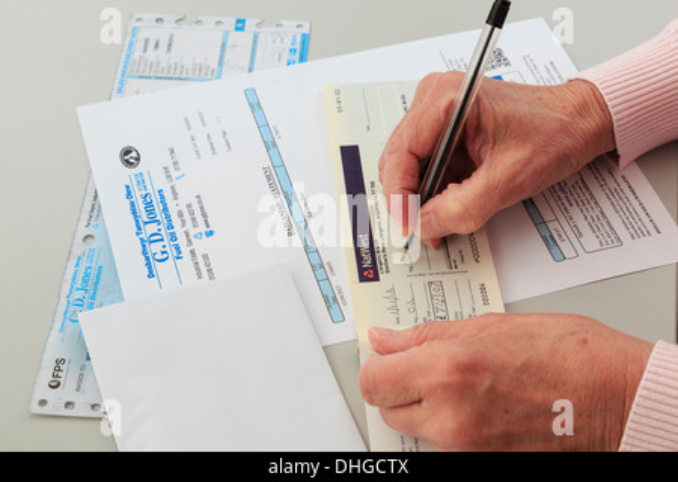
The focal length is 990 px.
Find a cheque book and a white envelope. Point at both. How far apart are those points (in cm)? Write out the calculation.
Cheque book: pixel (381, 240), depth ≈ 55.6 cm
White envelope: pixel (219, 371), depth ≈ 50.7 cm
Difference in the image plane ≈ 10.9 cm
Depth difference = 55.6 - 50.7 = 4.9 cm
Total distance = √(difference in the image plane² + depth difference²) = √(10.9² + 4.9²) = 12.0 cm
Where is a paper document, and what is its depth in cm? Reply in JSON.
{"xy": [268, 155], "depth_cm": 58.8}
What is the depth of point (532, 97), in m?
0.57
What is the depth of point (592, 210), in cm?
57.3
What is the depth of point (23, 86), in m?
0.62
